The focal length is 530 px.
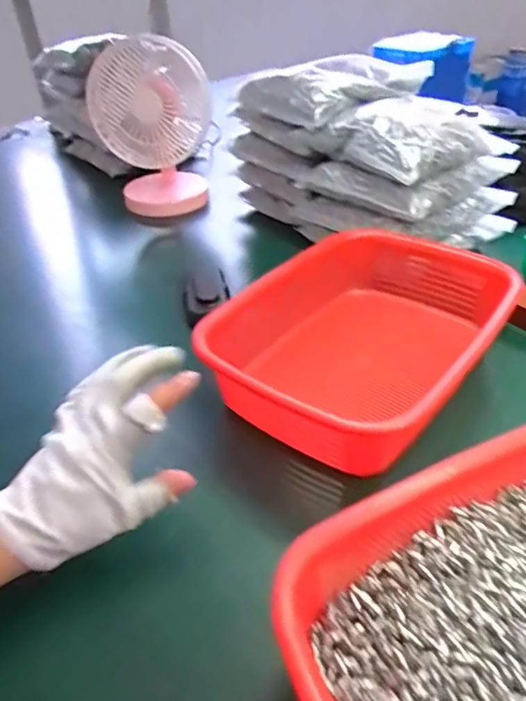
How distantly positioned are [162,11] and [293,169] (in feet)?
3.028

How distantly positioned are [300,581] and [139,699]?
0.623 feet

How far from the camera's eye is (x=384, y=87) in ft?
2.134

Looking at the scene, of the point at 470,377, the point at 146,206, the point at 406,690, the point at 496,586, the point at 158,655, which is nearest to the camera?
the point at 406,690

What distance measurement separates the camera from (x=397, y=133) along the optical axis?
1.856 ft

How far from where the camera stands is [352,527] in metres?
0.295

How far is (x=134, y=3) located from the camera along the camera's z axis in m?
1.436

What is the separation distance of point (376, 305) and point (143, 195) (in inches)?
22.13

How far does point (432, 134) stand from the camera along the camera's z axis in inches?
22.77

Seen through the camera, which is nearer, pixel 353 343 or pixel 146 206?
pixel 353 343

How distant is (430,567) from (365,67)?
0.604 meters

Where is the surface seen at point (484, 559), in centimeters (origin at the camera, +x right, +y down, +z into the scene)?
(12.6, 11.9, 30.1)

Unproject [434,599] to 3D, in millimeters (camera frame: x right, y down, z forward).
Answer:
(93, 135, 287)

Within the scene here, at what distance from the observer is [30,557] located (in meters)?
0.324

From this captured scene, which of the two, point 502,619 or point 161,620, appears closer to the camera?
point 502,619

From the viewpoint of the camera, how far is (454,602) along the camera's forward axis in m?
0.282

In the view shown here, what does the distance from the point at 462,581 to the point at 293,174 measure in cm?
55.1

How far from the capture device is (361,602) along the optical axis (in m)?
0.296

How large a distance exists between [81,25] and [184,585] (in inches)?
54.99

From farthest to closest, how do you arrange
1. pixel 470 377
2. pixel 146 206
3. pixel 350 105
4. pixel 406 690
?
pixel 146 206, pixel 350 105, pixel 470 377, pixel 406 690

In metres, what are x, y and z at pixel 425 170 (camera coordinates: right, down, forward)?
(0.171, -0.190, 0.559)

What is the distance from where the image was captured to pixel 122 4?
4.631 feet

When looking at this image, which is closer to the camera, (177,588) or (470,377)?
(177,588)
